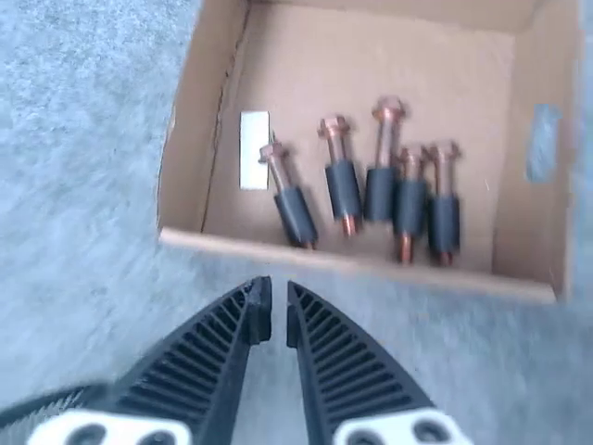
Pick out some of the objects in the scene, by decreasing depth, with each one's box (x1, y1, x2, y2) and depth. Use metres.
cardboard box: [158, 0, 582, 301]; 0.276 m
copper bolt with black sleeve: [318, 115, 362, 237]; 0.252 m
copper bolt with black sleeve: [364, 96, 405, 222]; 0.248 m
copper bolt with black sleeve: [393, 144, 427, 264]; 0.247 m
copper bolt with black sleeve: [259, 142, 318, 249]; 0.246 m
copper bolt with black sleeve: [428, 141, 461, 266]; 0.246 m

